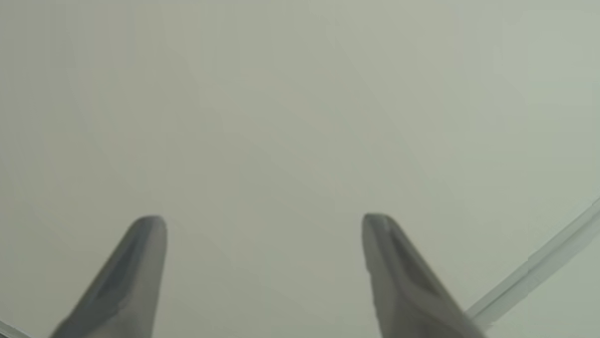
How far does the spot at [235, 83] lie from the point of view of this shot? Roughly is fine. Estimated at 64cm.
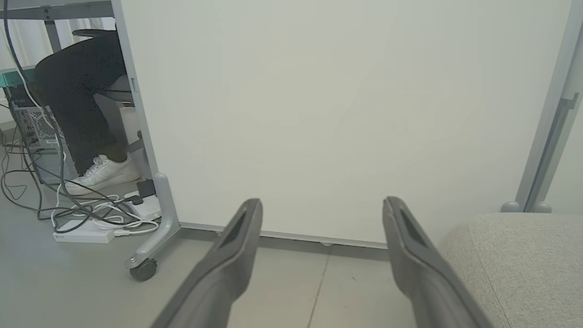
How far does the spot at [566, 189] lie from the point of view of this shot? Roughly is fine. Estimated at 63cm.
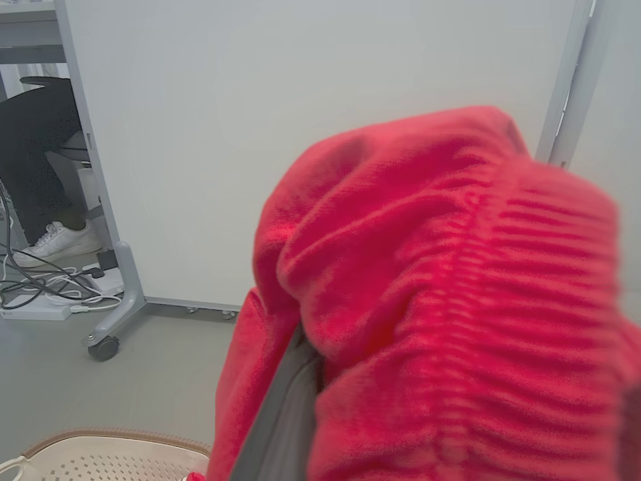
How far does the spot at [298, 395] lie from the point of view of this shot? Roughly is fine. Estimated at 7cm.
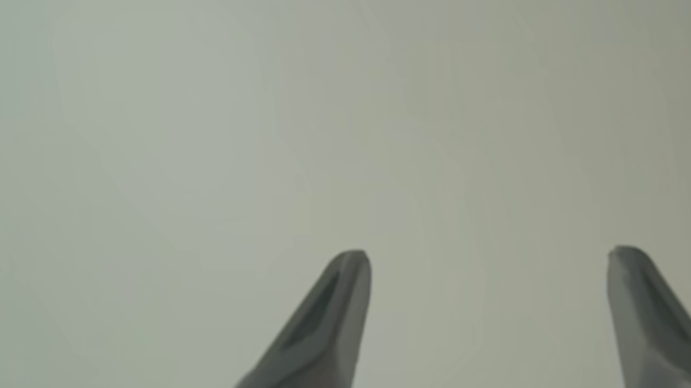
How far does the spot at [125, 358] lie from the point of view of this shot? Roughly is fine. Estimated at 86cm.
